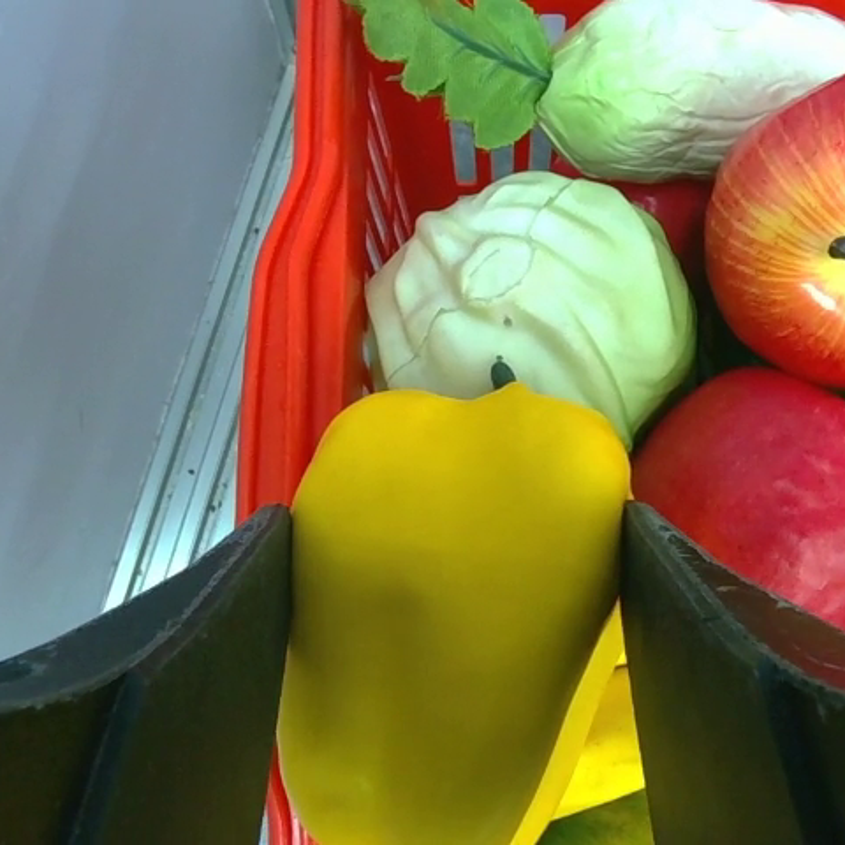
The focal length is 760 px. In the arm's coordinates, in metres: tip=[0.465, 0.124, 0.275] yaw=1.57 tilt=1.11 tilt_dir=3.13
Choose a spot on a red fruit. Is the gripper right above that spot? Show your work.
Red fruit: at (780, 474)
Where the gripper would land: (458, 519)
Error right in the image ≈ 0.073 m
Error up in the image ≈ 0.011 m
Image right, in the arm's axes = (cos(yaw), sin(yaw)) = (cos(1.57), sin(1.57)) = (0.001, 1.000)
Image up, in the arm's axes = (-sin(yaw), cos(yaw)) = (-1.000, 0.001)
Move = error right × image right + error up × image up = 0.073 × (0.001, 1.000) + 0.011 × (-1.000, 0.001) = (-0.011, 0.073) m
Goal = tip + move = (0.465, 0.124) + (-0.011, 0.073) = (0.454, 0.197) m
Length of the move = √((-0.011)² + 0.073²) = 0.074 m
Lined up (within 0.02 m)? 0.074 ≥ 0.02, so no
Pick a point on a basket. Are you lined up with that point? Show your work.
Basket: at (386, 162)
Where the gripper would land: (458, 519)
Error right in the image ≈ -0.021 m
Error up in the image ≈ 0.121 m
Image right, in the arm's axes = (cos(yaw), sin(yaw)) = (cos(1.57), sin(1.57)) = (0.001, 1.000)
Image up, in the arm's axes = (-sin(yaw), cos(yaw)) = (-1.000, 0.001)
Move = error right × image right + error up × image up = -0.021 × (0.001, 1.000) + 0.121 × (-1.000, 0.001) = (-0.121, -0.021) m
Goal = tip + move = (0.465, 0.124) + (-0.121, -0.021) = (0.344, 0.103) m
Length of the move = √((-0.121)² + (-0.021)²) = 0.123 m
Lined up (within 0.02 m)? 0.123 ≥ 0.02, so no
